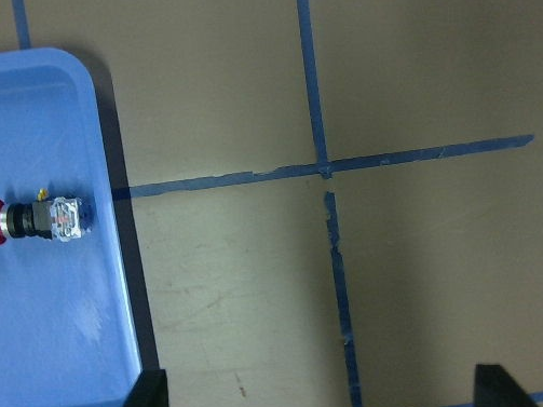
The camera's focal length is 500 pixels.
the blue tray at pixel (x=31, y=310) L/R of the gripper: left
the blue tray forward separation from fingertips along the gripper's pointing direction (centimetres): 27.9
